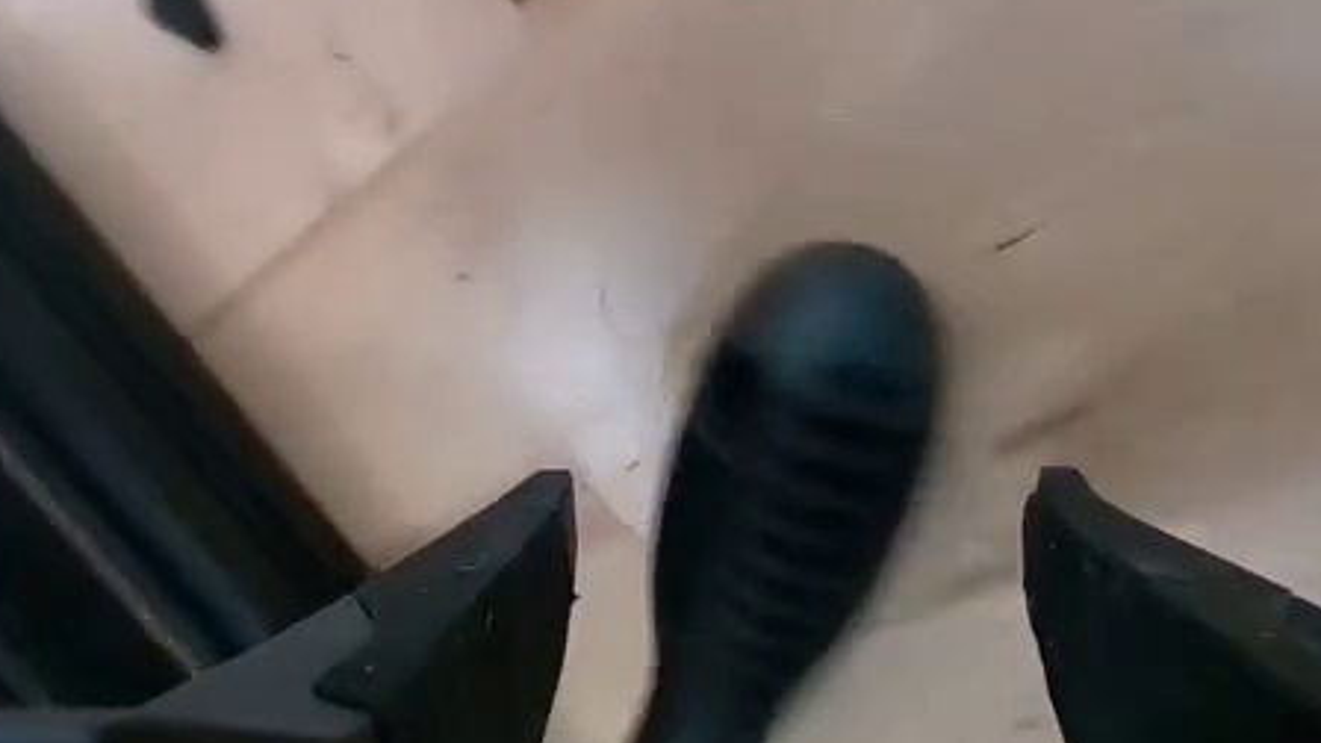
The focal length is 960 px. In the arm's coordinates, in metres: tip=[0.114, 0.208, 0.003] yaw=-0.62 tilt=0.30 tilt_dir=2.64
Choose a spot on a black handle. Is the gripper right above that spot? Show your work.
Black handle: at (782, 511)
Going straight down, the gripper lands at: (808, 514)
Offset right in the picture ≈ -0.003 m
Offset up in the picture ≈ 0.000 m
Picture right, in the arm's axes = (cos(yaw), sin(yaw)) = (cos(-0.62), sin(-0.62)) = (0.814, -0.581)
Picture up, in the arm's axes = (-sin(yaw), cos(yaw)) = (0.581, 0.814)
Move = offset right × picture right + offset up × picture up = -0.003 × (0.814, -0.581) + 0.000 × (0.581, 0.814) = (-0.002, 0.002) m
Target = tip + move = (0.114, 0.208) + (-0.002, 0.002) = (0.112, 0.210) m
Distance to move = √((-0.002)² + 0.002²) = 0.003 m
Lined up (within 0.02 m)? 0.003 < 0.02, so yes
